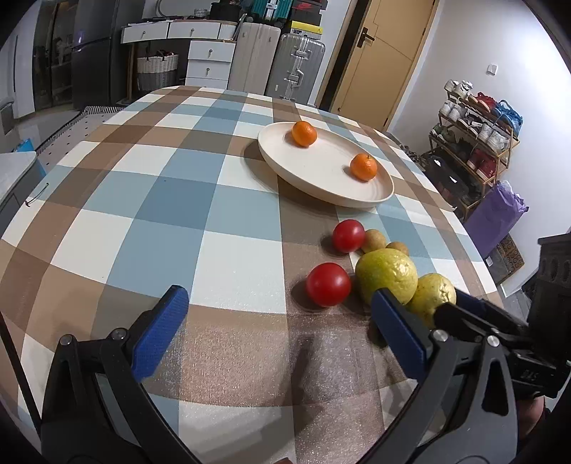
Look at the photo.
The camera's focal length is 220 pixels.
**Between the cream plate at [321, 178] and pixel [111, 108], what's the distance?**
It comes to 251 cm.

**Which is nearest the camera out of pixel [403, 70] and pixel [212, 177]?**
It's pixel [212, 177].

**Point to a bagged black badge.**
I can't answer that: there isn't a bagged black badge in the photo.

